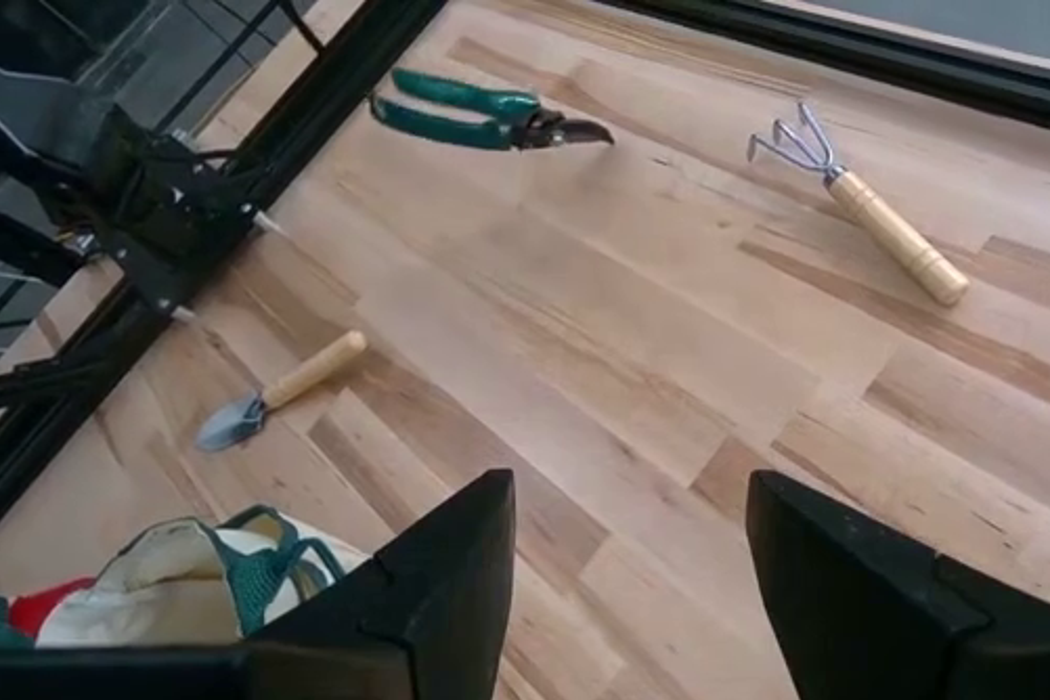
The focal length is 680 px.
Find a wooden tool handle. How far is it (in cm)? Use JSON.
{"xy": [893, 233], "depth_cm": 35.7}
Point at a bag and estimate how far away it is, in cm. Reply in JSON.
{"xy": [200, 583], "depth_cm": 34.5}
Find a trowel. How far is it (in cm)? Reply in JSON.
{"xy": [237, 420], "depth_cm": 50.7}
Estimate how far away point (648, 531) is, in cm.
36.3
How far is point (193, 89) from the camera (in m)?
2.77
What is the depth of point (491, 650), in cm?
8.7
